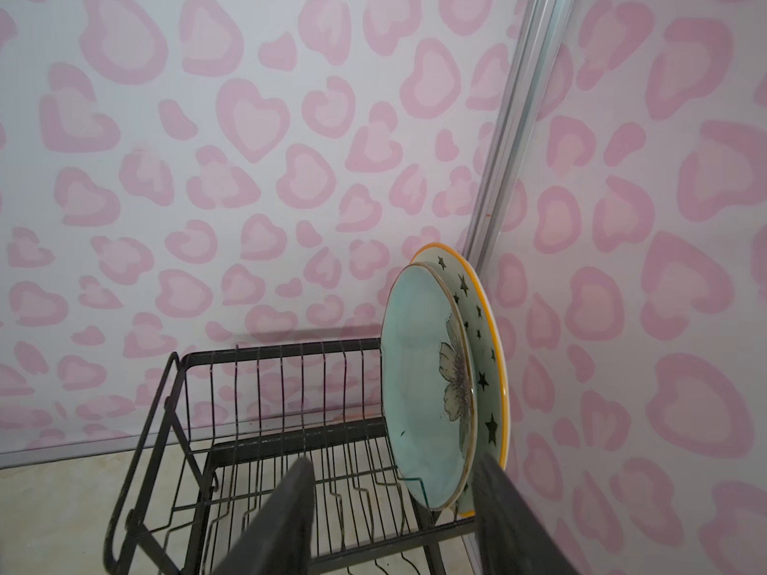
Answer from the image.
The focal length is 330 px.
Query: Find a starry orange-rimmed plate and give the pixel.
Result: (483, 358)
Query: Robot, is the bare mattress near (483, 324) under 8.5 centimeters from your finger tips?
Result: No bare mattress in view, so I can't say.
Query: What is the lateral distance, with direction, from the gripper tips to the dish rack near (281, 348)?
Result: Close to 12.2 centimeters left.
